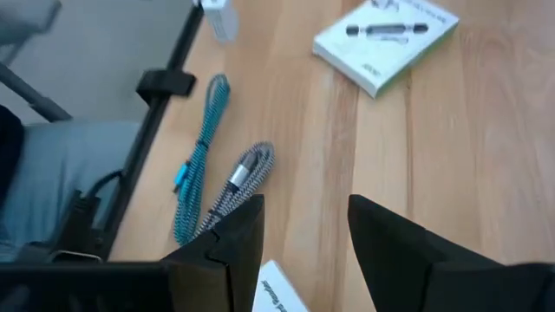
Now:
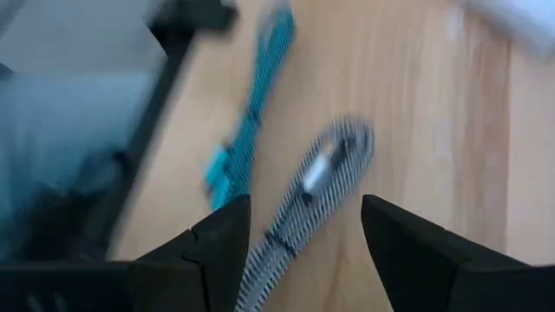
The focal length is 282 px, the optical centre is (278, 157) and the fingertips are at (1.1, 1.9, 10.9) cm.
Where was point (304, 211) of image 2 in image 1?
[230, 193]
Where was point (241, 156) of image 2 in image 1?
[196, 166]
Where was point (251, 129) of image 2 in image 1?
[203, 150]
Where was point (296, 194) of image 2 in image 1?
[228, 187]
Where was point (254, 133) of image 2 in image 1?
[204, 152]
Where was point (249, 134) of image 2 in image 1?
[201, 153]
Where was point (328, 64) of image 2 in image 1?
[250, 107]
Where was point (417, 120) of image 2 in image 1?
[303, 137]
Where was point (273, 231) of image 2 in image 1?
[214, 208]
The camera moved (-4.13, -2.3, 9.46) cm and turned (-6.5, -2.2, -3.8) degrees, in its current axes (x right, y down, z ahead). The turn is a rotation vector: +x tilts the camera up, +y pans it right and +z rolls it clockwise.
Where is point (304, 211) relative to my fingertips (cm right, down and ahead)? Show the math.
Match in image 1: (230, 193)
Lens distortion: small
Without the rotation = (230, 193) rotated by (6.5, 2.2, 3.8) degrees = (240, 158)
Parallax in x = 240 − 304 = -64 px
Pixels from centre = 240 − 278 = -38 px
Depth = (focal length × move right − pixels from centre × move ahead) / parallax = (282 × (-4.13) − (-38) × 9.46) / (-64) = (-1164.66 − (-359.48)) / (-64) = -805.18 / (-64) = 12.6 cm
Right of the camera = (x − centre x) × depth / focal length = (304 − 278) × 12.6 / 282 = 1.2 cm
Down from the camera = (y − centre y) × depth / focal length = (211 − 157) × 12.6 / 282 = 2.4 cm
Offset = (right, down, depth) − fingertips = (1.2, 2.4, 12.6) − (1.1, 1.9, 10.9) = (0.1, 0.5, 1.7) cm
Would the fingertips close on that exact spot? maybe
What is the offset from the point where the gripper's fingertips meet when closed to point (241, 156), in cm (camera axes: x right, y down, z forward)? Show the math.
Match in image 1: (196, 166)
Lens distortion: small
Without the rotation = (196, 166) rotated by (6.5, 2.2, 3.8) degrees = (208, 129)
Parallax in x = 208 − 241 = -33 px
Pixels from centre = 208 − 278 = -70 px
Depth = (focal length × move right − pixels from centre × move ahead) / parallax = (282 × (-4.13) − (-70) × 9.46) / (-33) = (-1164.66 − (-662.2)) / (-33) = -502.46 / (-33) = 15.2 cm
Right of the camera = (x − centre x) × depth / focal length = (241 − 278) × 15.2 / 282 = -2.0 cm
Down from the camera = (y − centre y) × depth / focal length = (156 − 157) × 15.2 / 282 = -0.1 cm
Offset = (right, down, depth) − fingertips = (-2.0, -0.1, 15.2) − (1.1, 1.9, 10.9) = (-3.1, -2.0, 4.3) cm
Would the fingertips close on that exact spot? no
